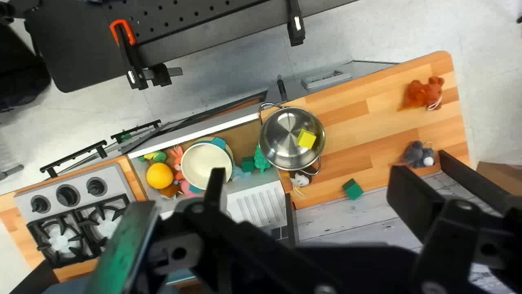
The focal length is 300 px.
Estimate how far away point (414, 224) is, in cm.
13.6
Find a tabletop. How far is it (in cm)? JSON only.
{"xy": [371, 132], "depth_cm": 65.9}
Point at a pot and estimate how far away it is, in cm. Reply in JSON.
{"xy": [283, 142], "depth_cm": 66.2}
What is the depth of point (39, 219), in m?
0.762
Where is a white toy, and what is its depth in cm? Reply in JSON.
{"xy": [299, 179], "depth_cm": 67.1}
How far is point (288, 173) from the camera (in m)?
0.695
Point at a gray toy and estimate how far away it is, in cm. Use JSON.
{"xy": [415, 154], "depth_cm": 64.4}
